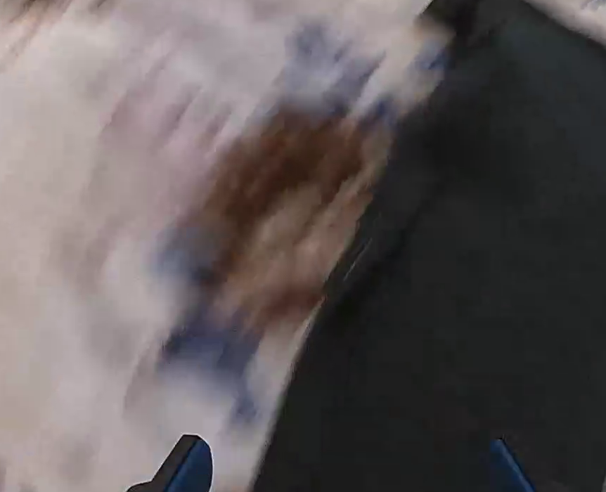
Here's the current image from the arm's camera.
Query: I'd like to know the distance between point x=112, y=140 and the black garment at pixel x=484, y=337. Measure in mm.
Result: 256 mm
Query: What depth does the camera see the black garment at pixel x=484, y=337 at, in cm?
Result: 23.9 cm
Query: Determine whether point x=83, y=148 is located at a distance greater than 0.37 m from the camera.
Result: no
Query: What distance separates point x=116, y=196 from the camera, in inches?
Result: 9.0 in
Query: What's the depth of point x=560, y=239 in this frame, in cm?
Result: 27.3 cm
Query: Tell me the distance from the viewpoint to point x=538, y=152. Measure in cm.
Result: 28.5 cm
